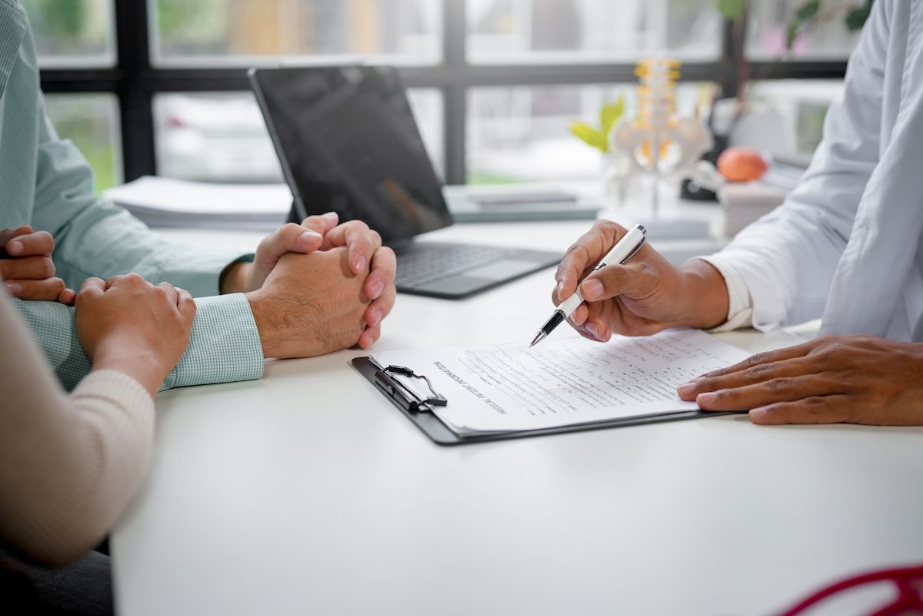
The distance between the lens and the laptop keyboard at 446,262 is 1.31 m.
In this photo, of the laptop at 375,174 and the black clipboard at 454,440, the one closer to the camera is the black clipboard.
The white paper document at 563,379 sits 0.98 m from the camera.
